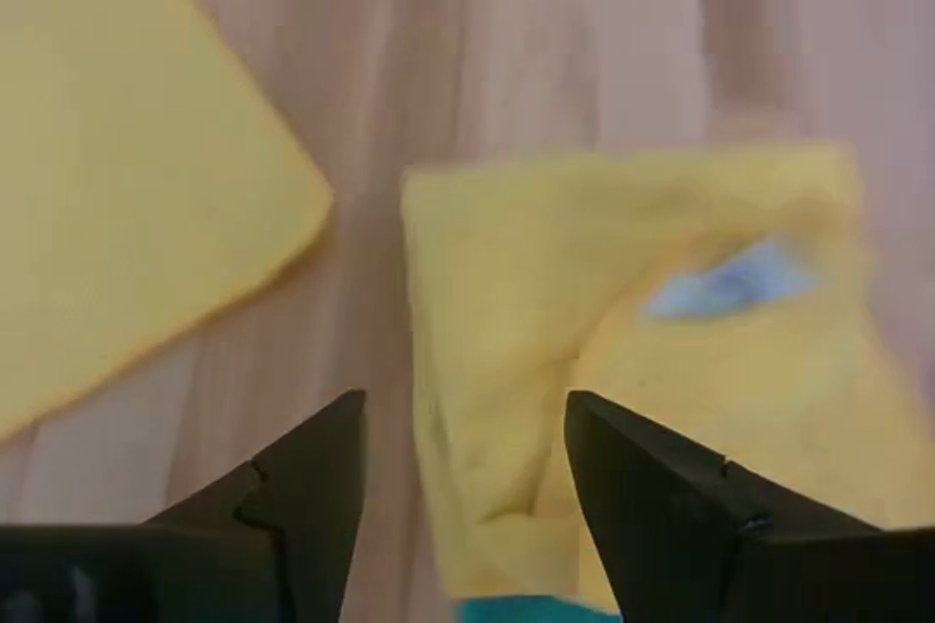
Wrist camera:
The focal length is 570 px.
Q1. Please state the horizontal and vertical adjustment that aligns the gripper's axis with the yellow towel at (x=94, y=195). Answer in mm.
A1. Left by 126mm, up by 25mm

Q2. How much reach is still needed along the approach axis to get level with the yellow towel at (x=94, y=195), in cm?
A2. Approximately 10.7cm

